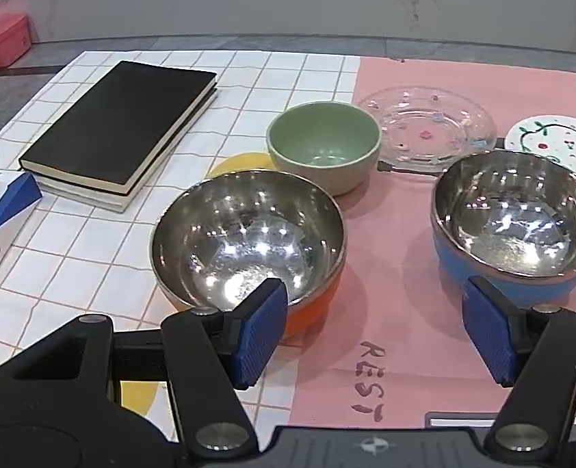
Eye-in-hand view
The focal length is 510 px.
depth to the blue-shelled steel bowl @ <518, 219>: 35 centimetres.
dist the point at <234, 433> to the orange-shelled steel bowl @ <248, 240>: 30 centimetres.
viewer distance to the green bowl @ <323, 141>: 46 centimetres.
the worktop @ <50, 93> z distance from camera: 62 centimetres.
the point at <68, 306> distance from lens: 38 centimetres.
the pink mat @ <402, 298> ↔ the worktop @ <50, 93> distance: 53 centimetres.
